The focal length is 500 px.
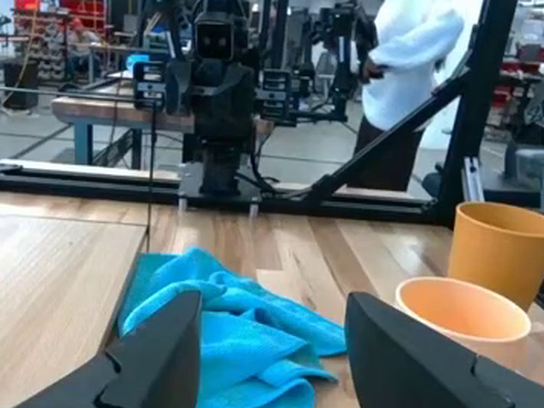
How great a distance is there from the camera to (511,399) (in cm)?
6.3

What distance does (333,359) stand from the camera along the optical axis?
1.389 feet

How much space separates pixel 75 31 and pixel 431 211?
12.634ft

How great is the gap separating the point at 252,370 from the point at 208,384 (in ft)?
0.116

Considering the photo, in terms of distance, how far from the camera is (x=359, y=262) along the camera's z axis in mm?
636

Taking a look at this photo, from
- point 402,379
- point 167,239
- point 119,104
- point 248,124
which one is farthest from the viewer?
point 119,104

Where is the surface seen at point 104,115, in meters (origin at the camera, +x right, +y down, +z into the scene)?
(-0.603, -0.317, 1.754)

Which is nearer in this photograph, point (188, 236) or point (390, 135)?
point (188, 236)

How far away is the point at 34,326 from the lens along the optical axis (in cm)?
34.2

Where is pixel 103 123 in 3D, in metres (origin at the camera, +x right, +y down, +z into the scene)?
(-0.616, -0.293, 1.775)

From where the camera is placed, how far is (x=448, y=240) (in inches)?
29.70

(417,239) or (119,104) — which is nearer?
(417,239)

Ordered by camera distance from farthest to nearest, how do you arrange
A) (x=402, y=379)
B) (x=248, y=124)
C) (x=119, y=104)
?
(x=119, y=104) → (x=248, y=124) → (x=402, y=379)

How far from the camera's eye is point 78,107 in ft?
5.714

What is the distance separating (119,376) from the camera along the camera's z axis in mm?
64

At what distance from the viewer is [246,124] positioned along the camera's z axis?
2.343 feet

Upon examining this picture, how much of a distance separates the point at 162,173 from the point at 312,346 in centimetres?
51.3

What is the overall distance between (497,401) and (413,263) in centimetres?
61.0

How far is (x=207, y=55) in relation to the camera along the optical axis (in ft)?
2.014

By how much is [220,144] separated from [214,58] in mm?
159

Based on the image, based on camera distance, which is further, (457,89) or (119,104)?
(119,104)

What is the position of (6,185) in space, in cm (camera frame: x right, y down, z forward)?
(-40.7, -2.8, 73.2)

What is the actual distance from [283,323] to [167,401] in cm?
36.7
